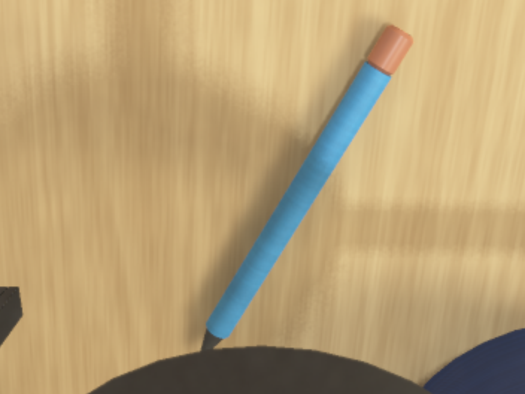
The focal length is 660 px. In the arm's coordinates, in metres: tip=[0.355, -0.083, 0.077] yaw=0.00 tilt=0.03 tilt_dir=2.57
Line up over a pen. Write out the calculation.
Pen: at (307, 182)
Spot straight below the gripper: (284, 225)
Offset right in the image ≈ 0.006 m
Offset up in the image ≈ 0.012 m
Image right, in the arm's axes = (cos(yaw), sin(yaw)) = (cos(0.00), sin(0.00)) = (1.000, 0.000)
Image up, in the arm's axes = (-sin(yaw), cos(yaw)) = (0.000, 1.000)
Move = offset right × image right + offset up × image up = 0.006 × (1.000, 0.000) + 0.012 × (0.000, 1.000) = (0.006, 0.012) m
New position = tip + move = (0.355, -0.083) + (0.006, 0.012) = (0.361, -0.071) m
Distance to move = √(0.006² + 0.012²) = 0.013 m
Lined up before the move (within 0.02 m)? 0.013 < 0.02, so yes
